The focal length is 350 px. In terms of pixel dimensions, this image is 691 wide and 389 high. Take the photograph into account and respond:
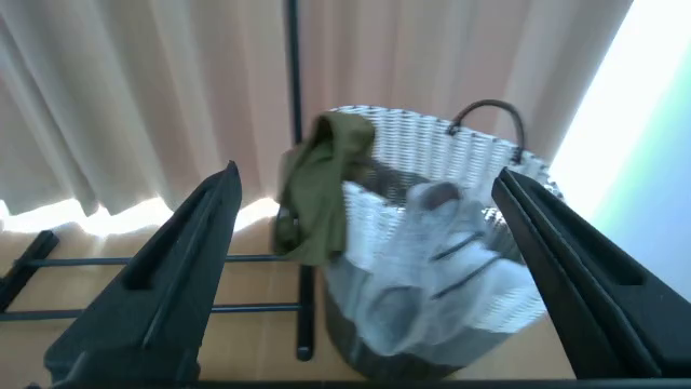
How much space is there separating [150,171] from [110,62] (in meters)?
0.308

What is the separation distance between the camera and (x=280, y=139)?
0.948 meters

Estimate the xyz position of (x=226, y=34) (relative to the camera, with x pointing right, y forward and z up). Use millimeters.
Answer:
(-272, 786, 367)

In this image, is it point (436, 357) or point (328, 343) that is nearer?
point (436, 357)

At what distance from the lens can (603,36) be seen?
0.826m

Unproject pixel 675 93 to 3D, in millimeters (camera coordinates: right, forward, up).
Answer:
(672, 706, 209)

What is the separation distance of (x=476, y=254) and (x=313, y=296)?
54.3cm

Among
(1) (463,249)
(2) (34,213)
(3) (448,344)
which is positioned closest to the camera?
(1) (463,249)

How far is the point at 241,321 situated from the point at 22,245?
69.6 cm

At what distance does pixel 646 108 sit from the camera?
76.5 cm

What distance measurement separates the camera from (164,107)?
0.881 meters

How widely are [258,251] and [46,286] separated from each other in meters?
0.534

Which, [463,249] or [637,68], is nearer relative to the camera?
[463,249]

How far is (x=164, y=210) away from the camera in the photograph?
1.060 metres

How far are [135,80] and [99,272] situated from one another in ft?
1.676

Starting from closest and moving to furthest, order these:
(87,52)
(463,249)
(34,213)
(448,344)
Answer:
(463,249) → (448,344) → (87,52) → (34,213)

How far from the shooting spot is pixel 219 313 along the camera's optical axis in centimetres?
84.5

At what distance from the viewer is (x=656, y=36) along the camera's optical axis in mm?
748

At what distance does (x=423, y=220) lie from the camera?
41.3 centimetres

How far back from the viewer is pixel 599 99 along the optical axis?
89.5 centimetres

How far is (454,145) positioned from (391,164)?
162 millimetres

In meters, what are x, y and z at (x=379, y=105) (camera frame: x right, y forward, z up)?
(0.089, 0.923, 0.238)

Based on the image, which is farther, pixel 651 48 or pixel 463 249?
pixel 651 48
